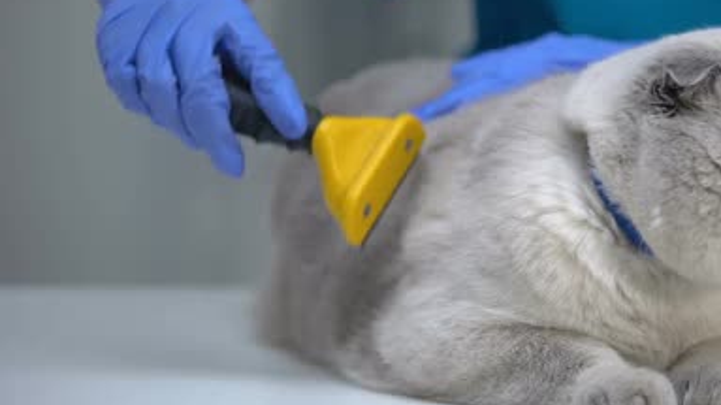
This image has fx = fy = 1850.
(1) How far does the yellow deshedding tool located at (341, 155) lie from the point of view of this shot in millimeters?
Solution: It's about 1080 mm away.
